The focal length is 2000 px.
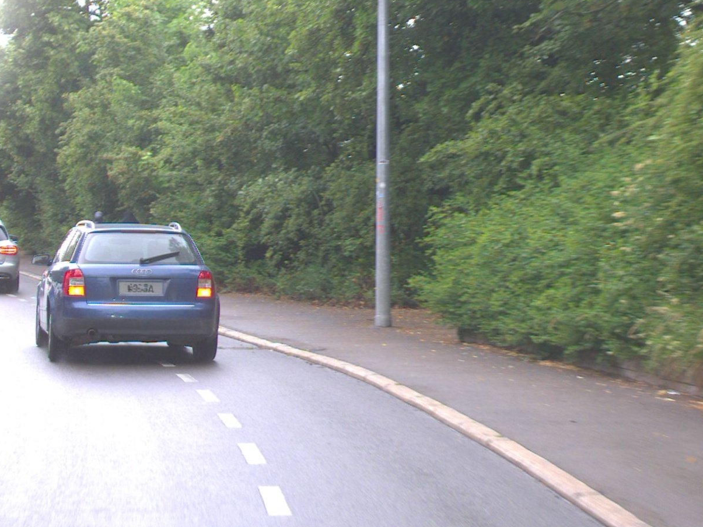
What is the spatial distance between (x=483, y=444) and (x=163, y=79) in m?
32.9

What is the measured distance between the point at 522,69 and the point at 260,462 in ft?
50.9

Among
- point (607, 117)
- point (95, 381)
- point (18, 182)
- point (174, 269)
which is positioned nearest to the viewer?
point (95, 381)

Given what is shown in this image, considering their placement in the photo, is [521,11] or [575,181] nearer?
[575,181]

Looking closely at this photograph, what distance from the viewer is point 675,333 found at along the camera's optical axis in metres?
16.3

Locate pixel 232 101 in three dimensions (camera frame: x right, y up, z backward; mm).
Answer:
(-2485, 3362, -41717)

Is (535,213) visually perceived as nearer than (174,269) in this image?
No

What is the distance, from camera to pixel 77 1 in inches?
2053

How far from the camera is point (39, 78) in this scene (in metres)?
57.4

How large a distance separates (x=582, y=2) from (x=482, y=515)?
16.9 metres

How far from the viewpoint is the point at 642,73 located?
2538cm

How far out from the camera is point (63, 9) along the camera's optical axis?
52.3 metres

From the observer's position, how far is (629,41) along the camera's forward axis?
2522 cm

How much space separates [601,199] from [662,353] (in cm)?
304

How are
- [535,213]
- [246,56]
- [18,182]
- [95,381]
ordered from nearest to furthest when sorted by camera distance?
[95,381]
[535,213]
[246,56]
[18,182]

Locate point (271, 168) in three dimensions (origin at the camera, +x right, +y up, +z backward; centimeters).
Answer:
(-159, 189, -3968)

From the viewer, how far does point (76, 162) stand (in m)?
54.8

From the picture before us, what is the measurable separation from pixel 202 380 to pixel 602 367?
3.73 meters

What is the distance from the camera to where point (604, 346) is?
17.8 m

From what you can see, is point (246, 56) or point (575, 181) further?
point (246, 56)

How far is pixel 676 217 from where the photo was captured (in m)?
16.2

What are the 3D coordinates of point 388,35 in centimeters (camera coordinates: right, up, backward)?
(52, 313, -2752)

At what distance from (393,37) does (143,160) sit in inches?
580
